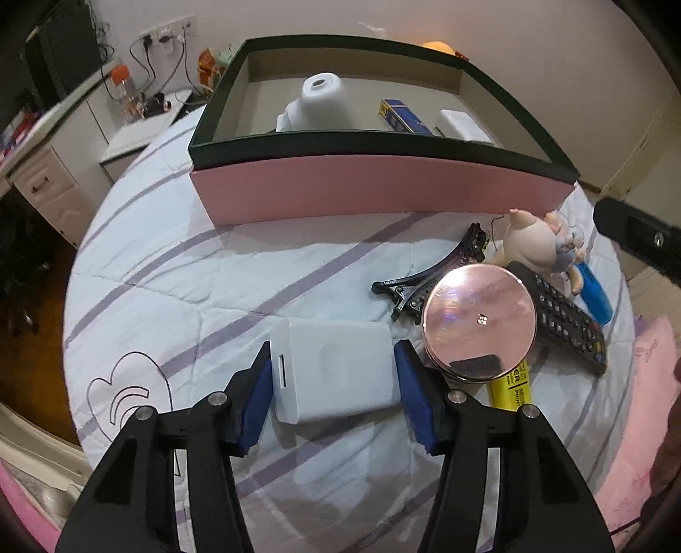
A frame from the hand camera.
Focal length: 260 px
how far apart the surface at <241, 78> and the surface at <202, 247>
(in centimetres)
18cm
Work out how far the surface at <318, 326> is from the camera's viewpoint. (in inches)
4in
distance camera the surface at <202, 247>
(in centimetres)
14cm
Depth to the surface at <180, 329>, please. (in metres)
0.12m
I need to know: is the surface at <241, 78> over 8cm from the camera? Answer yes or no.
Yes
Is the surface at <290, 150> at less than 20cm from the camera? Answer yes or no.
Yes
